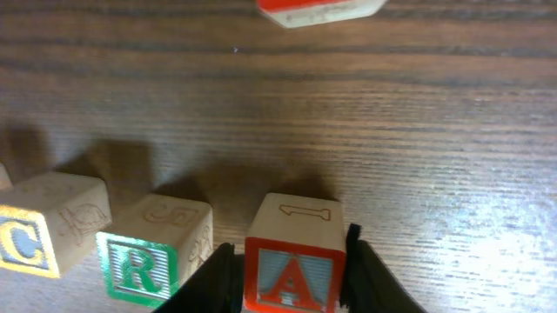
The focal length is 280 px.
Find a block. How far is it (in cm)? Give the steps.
Position in the image: (294, 239)
Edge pixels: (245, 251), (344, 254)
Span in pixels = sqrt((344 - 245)^2 + (254 - 251)^2) = 99 px
True span ≈ 2.9 cm
Distance = focal length * true span / span in pixels = 280 * 2.9 / 99 = 8.2 cm
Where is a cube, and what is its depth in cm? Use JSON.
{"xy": [155, 243], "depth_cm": 9.3}
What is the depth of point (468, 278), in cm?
11.0
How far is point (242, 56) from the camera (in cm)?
9.8
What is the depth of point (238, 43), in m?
0.10
